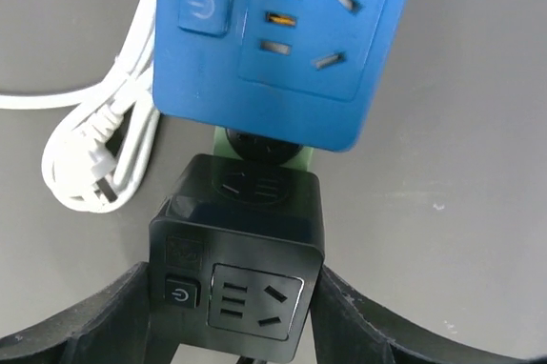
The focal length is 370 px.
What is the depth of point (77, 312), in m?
0.093
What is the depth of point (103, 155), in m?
0.209
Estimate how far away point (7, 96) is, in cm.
22.7
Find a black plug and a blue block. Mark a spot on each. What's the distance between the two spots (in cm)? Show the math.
Black plug: pixel (236, 258), depth: about 11.9 cm
Blue block: pixel (264, 61), depth: about 9.8 cm
Gap in the image plane: about 5.5 cm
Depth gap = 11.9 - 9.8 = 2.1 cm
Straight-line distance = sqrt(gap in the image plane^2 + depth gap^2) = sqrt(5.5^2 + 2.1^2) = 5.9 cm
